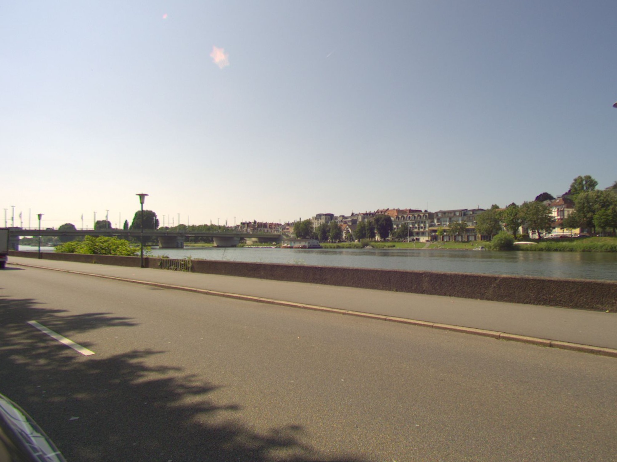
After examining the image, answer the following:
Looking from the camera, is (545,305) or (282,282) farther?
(282,282)

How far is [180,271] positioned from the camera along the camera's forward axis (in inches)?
728

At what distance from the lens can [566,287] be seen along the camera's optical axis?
764 cm

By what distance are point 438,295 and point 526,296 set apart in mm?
2032

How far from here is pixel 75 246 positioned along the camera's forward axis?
113 ft

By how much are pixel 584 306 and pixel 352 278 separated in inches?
230

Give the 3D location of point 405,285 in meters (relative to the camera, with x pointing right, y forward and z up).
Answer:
(2.62, 10.23, -1.41)

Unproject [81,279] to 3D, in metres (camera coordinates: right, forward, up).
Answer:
(-9.79, 17.13, -2.05)

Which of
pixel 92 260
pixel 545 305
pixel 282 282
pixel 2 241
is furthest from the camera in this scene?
pixel 92 260

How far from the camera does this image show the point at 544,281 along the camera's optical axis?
7.91m

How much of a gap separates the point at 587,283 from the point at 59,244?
38.6 metres

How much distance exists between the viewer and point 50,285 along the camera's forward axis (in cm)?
1424

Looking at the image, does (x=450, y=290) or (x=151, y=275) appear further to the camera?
(x=151, y=275)

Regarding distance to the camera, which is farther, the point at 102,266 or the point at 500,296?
the point at 102,266

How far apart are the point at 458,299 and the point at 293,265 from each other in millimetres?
6123

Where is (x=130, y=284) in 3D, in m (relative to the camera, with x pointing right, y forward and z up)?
(-6.82, 15.16, -1.99)

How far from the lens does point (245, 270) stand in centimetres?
1506

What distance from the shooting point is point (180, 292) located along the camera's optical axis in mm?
12535

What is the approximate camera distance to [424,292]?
9848 millimetres

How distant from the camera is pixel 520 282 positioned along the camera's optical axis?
827 centimetres

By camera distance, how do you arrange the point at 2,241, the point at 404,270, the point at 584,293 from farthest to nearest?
the point at 2,241, the point at 404,270, the point at 584,293

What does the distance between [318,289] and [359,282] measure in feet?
4.12

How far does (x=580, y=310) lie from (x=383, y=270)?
475 centimetres
